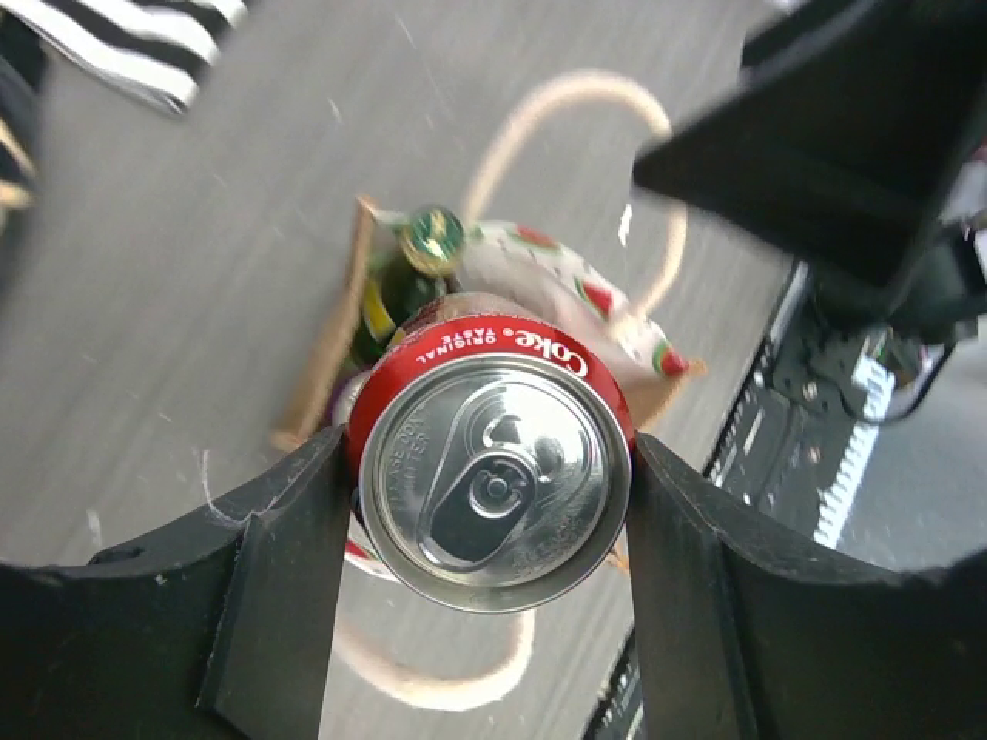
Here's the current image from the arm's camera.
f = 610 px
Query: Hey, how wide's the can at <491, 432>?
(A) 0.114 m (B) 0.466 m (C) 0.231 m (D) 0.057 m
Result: (D)
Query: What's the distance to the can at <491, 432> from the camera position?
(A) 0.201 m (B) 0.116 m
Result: (B)
